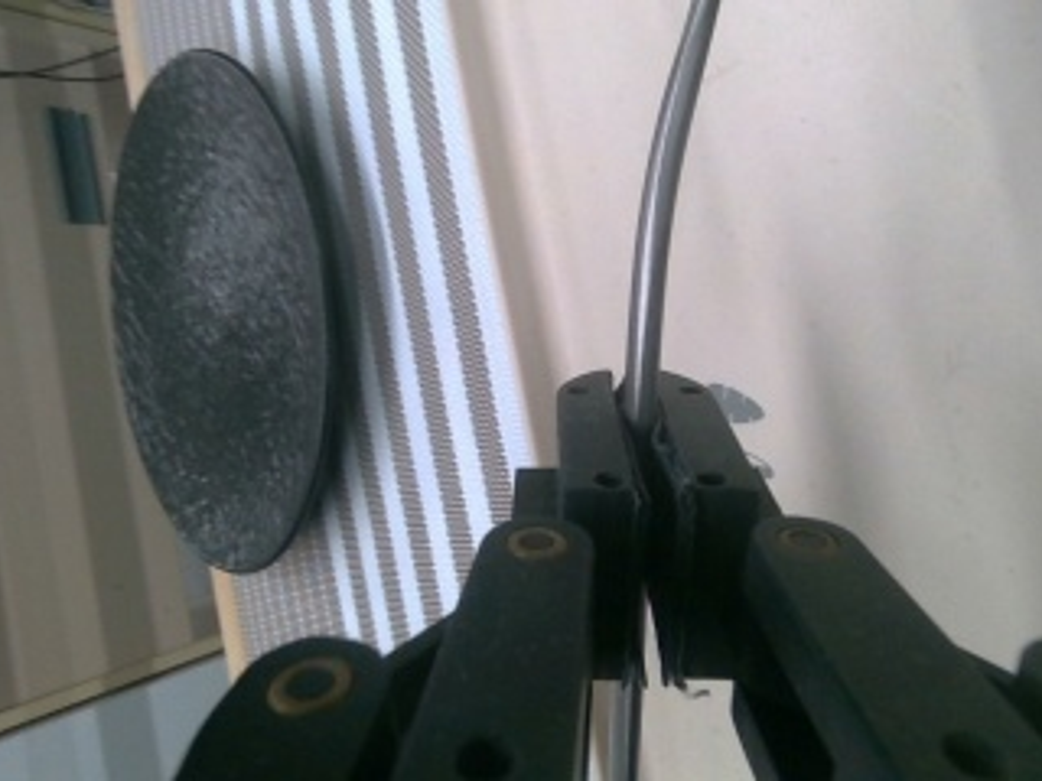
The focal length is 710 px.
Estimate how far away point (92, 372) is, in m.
1.233
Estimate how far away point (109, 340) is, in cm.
125.7
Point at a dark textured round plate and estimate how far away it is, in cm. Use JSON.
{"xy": [219, 314], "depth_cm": 30.6}
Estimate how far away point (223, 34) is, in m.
0.297
